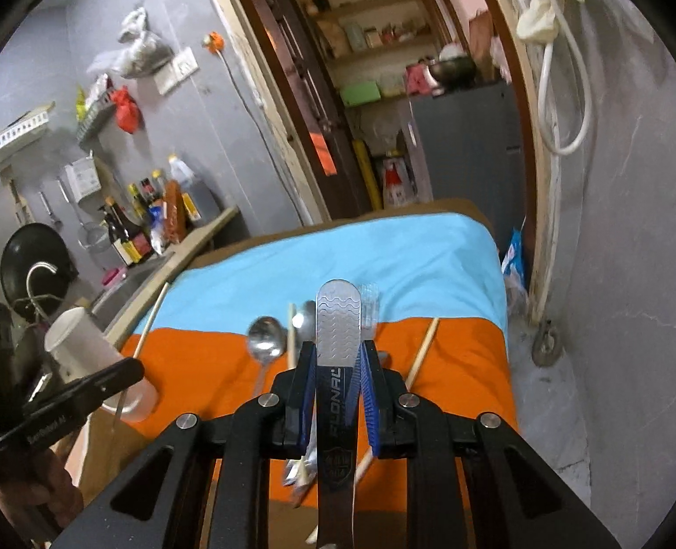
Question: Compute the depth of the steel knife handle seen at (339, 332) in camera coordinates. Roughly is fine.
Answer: Approximately 11 cm.

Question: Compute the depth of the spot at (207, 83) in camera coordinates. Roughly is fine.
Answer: Approximately 56 cm.

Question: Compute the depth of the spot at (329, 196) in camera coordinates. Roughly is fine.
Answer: Approximately 87 cm.

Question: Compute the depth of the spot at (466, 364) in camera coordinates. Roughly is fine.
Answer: Approximately 17 cm.

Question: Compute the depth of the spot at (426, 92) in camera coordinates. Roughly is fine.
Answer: Approximately 120 cm.

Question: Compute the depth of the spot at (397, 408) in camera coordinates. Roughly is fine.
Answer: Approximately 7 cm.

